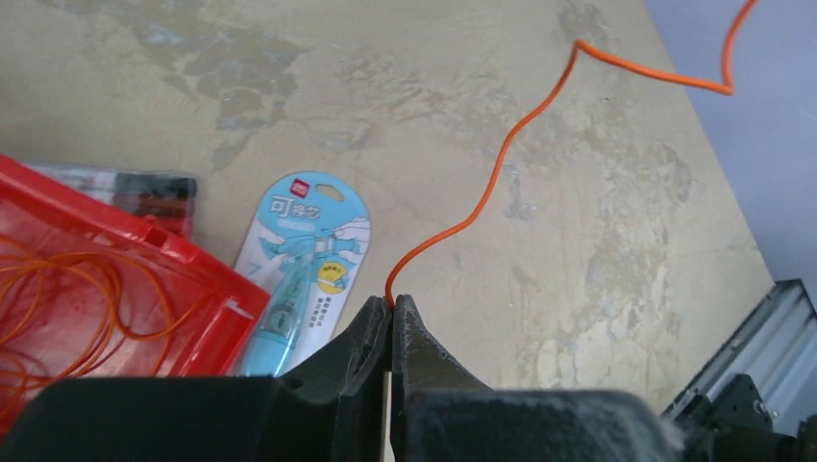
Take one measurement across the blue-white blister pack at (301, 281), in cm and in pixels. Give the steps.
Real size ≈ 7.5 cm
Edge pixels: (240, 256), (345, 299)
Size in pixels = √((345 - 240)² + (299 - 256)²) = 113 px
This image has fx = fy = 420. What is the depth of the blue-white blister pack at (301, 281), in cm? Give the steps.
Distance = focal length · real size / size in pixels = 420 · 7.5 / 113 = 27.9 cm
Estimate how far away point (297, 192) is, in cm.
29.1
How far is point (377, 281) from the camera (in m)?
0.306
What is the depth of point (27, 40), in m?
0.241
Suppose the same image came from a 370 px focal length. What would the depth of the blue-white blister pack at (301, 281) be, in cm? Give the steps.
Distance = focal length · real size / size in pixels = 370 · 7.5 / 113 = 24.6 cm
